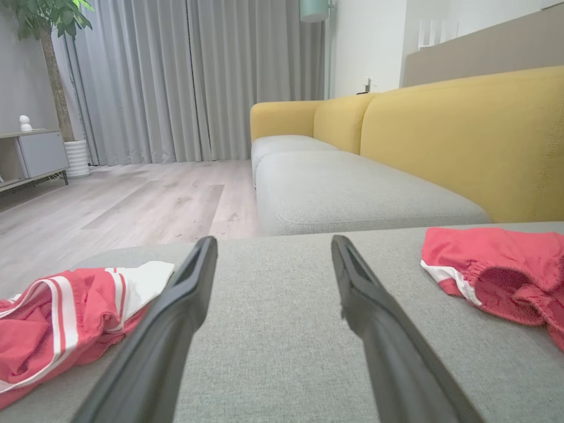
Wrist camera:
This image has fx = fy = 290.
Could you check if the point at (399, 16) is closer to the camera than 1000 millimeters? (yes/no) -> No.
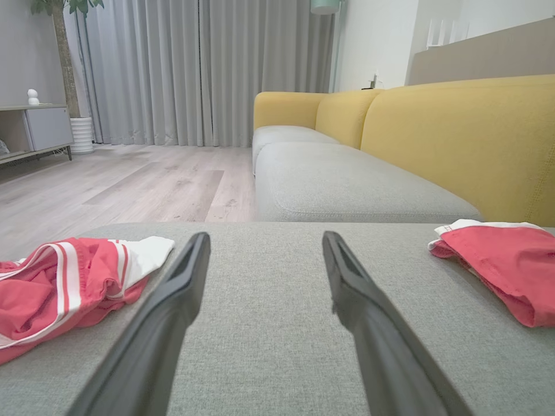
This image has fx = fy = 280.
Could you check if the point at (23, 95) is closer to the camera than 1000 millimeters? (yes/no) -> No.
